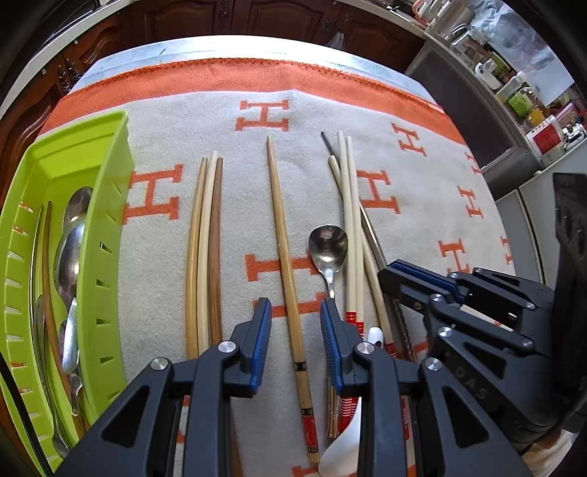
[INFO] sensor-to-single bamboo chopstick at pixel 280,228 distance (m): 0.144
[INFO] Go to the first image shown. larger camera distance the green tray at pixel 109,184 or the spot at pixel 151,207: spot at pixel 151,207
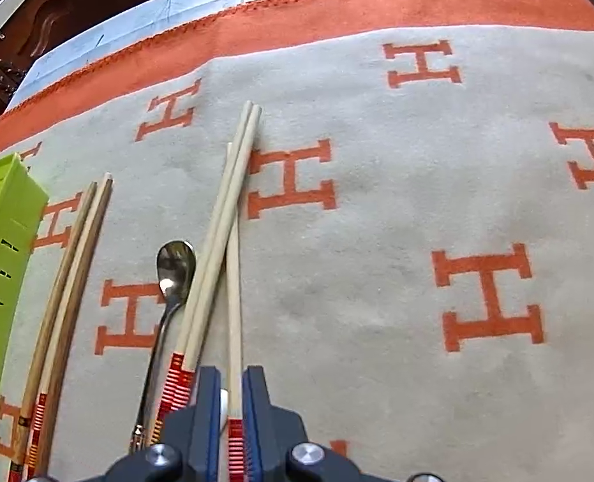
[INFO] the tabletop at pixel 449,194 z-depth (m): 0.175
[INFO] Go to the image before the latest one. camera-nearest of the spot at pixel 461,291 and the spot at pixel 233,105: spot at pixel 461,291
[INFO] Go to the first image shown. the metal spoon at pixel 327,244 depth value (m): 0.140
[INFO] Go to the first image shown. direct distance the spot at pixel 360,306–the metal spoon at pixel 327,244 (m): 0.045
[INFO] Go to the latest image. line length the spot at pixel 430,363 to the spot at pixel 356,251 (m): 0.059
